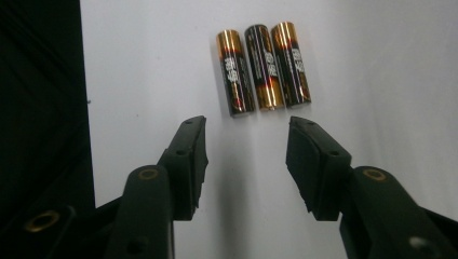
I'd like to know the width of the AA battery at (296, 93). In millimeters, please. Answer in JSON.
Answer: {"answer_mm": 13}
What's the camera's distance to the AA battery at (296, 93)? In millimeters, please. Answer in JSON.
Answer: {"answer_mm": 132}
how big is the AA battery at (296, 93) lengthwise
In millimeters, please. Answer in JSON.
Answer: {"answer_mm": 50}
